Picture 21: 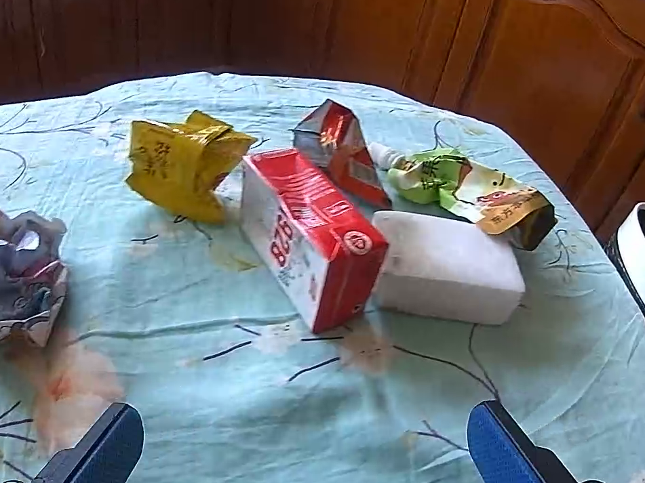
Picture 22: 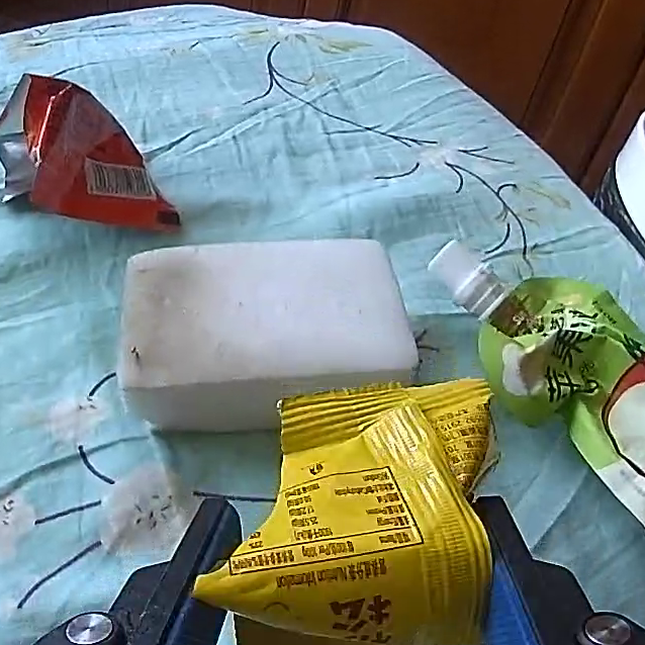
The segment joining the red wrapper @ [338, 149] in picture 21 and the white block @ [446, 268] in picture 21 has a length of 9.4 cm.
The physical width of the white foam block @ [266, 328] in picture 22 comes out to 5.5 cm.
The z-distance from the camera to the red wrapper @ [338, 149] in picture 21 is 23.1 cm.
